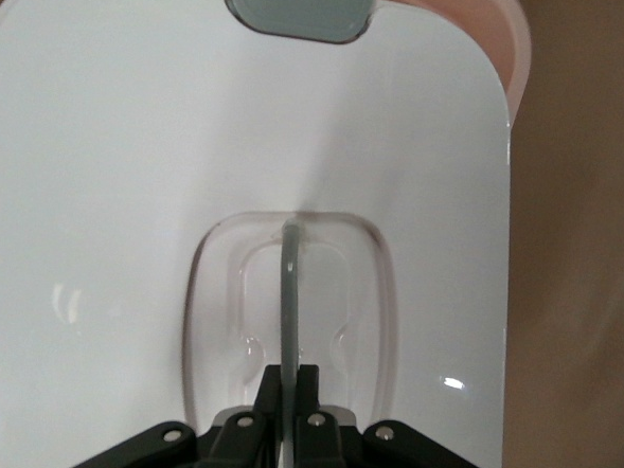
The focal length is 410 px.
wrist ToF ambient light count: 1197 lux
Prompt: Tell me the distance from the viewpoint to the grey side clip near <299, 6>. Measure in metres. Roughly is fine. Just the number.
Response: 0.20

Prompt: Estimate, in the real 3D scene, the distance from the grey side clip near <299, 6> to the lid near <134, 165>. Measure in metres. Roughly is fine. Just the number.
Response: 0.11

Prompt: Of the spot at <555, 133> and the spot at <239, 14>, which one is farther from the camera?
Response: spot at <555, 133>

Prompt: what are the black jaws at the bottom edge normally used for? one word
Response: Gripping

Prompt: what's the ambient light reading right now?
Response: The ambient light reading is 1197 lux.

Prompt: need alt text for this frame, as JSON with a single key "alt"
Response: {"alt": "Black gripper fingers at a grey strip over a clear recess in a glossy white lid, with a brown surface to the right"}

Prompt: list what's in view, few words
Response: white lid, clear recessed panel, grey strip, grey tab, pinkish rim, black gripper, brown surface

Prompt: Find which of the lid near <134, 165> and the spot at <361, 462> lies farther from the camera.
Response: lid near <134, 165>

